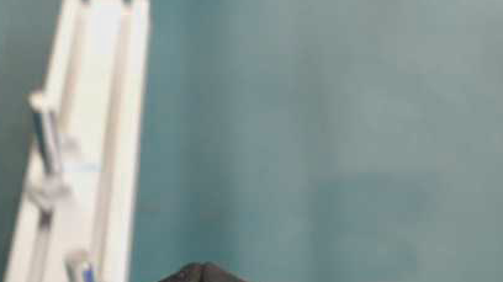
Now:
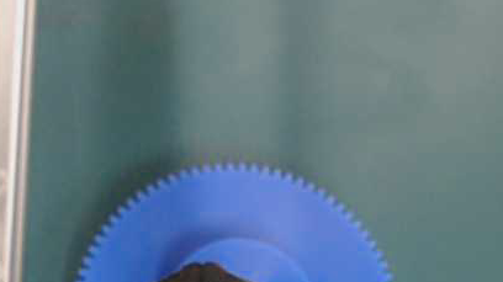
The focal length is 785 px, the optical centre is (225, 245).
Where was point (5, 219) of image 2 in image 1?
out of view
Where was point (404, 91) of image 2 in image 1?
[404, 251]
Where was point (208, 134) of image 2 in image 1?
[260, 277]
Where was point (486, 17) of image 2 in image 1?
[461, 204]
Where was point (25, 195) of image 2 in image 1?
out of view
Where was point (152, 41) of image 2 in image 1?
[218, 218]
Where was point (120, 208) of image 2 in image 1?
out of view
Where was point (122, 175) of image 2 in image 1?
out of view
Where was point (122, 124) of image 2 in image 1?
hidden
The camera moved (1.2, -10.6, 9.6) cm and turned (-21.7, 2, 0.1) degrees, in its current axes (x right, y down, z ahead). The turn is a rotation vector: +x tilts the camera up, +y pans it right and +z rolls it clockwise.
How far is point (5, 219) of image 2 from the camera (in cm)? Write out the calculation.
Same point in image 1: out of view, so can't triangulate
Depth ~ 29.9 cm
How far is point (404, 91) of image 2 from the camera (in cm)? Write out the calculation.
Same point in image 1: (404, 251)
Lens distortion: small
With the camera's turn undone = (404, 251) rotated by (21.7, -2, -0.1) degrees = (387, -60)
Parallax in y = -60 - 91 = -151 px
Pixels from centre = -60 - 245 = -305 px
Depth = (focal length * move down - pixels from centre * move ahead) / parallax = (785 * (-10.6) - (-305) * 9.6) / (-151) = (-8321 - (-2928)) / (-151) = -5393 / (-151) = 35.7 cm
